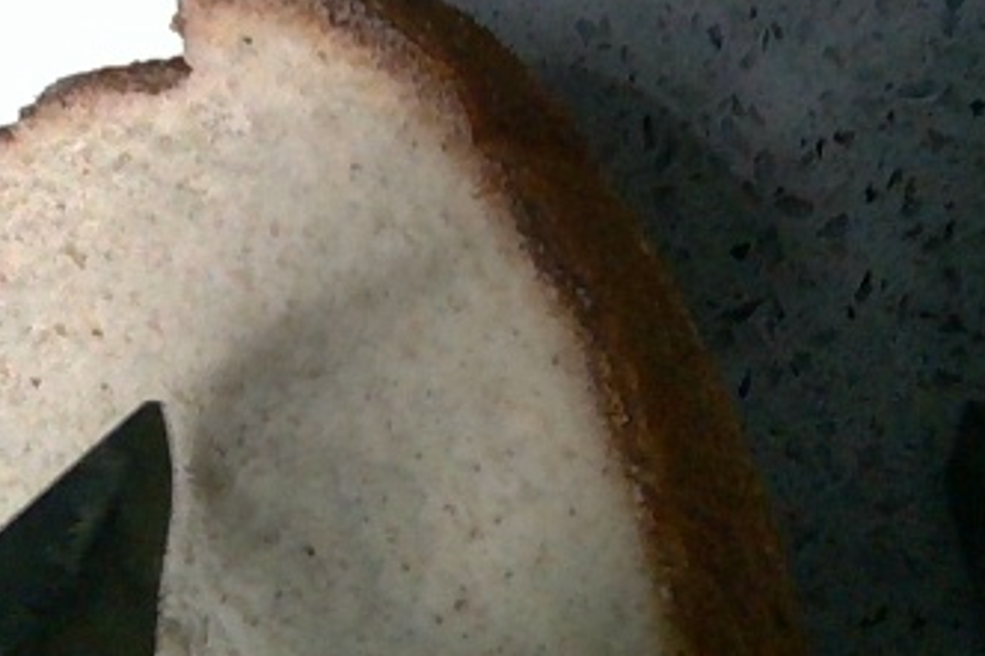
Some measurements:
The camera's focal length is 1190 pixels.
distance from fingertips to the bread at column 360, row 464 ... 1.6 cm
